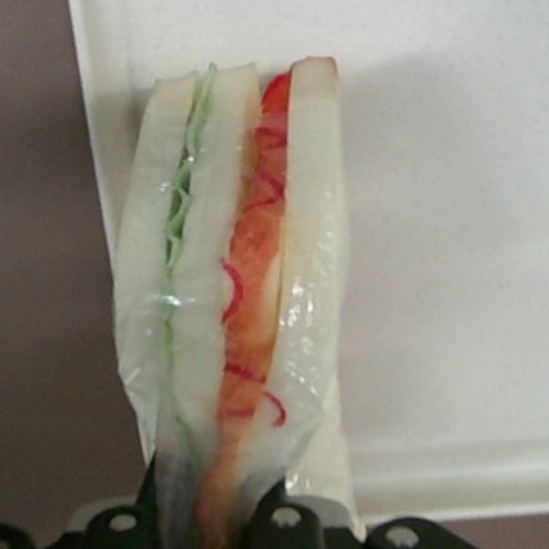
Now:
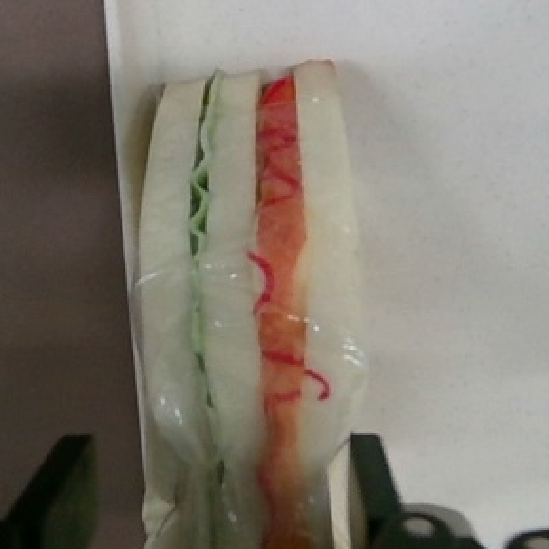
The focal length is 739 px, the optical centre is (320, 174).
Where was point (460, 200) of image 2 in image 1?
[415, 74]
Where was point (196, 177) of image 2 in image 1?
moved
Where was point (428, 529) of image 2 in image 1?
on the gripper
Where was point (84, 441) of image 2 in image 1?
on the gripper
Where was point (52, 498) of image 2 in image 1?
on the gripper
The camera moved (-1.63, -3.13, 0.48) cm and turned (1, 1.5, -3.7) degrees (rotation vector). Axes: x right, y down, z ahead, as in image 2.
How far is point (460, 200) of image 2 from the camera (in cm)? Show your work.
In image 1: (415, 74)
Lens distortion: small
Without the rotation = (415, 74) rotated by (-1, -1.5, 3.7) degrees = (401, 93)
Parallax in y = 93 − 200 = -107 px
Pixels from centre = 93 − 174 = -81 px
Depth = (focal length × move down − pixels from centre × move ahead) / parallax = (739 × (-3.13) − (-81) × 0.48) / (-107) = (-2313.07 − (-38.88)) / (-107) = -2274.19 / (-107) = 21.3 cm
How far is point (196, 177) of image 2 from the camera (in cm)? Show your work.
In image 1: it moved, so can't triangulate
Depth ≈ 16.2 cm
